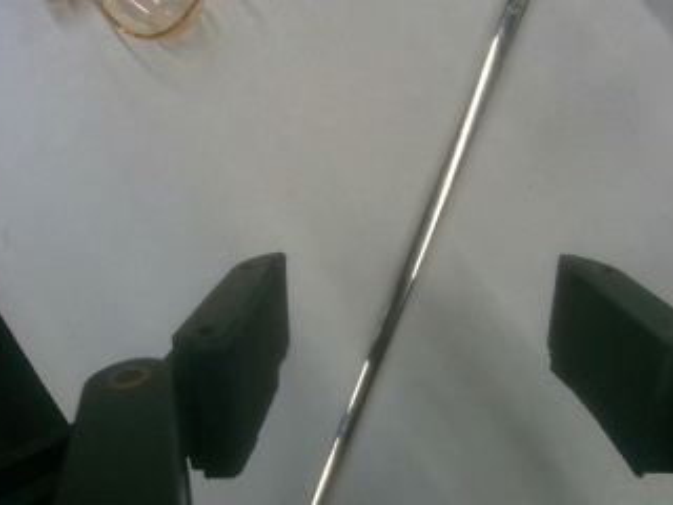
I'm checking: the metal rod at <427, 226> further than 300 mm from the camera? no
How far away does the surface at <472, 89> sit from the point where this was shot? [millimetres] 139 mm
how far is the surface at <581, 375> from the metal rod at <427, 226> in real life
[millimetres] 65 mm
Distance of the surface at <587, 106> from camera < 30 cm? yes
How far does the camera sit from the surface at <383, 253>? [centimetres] 13.8 cm
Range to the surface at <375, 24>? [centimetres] 14.5 cm
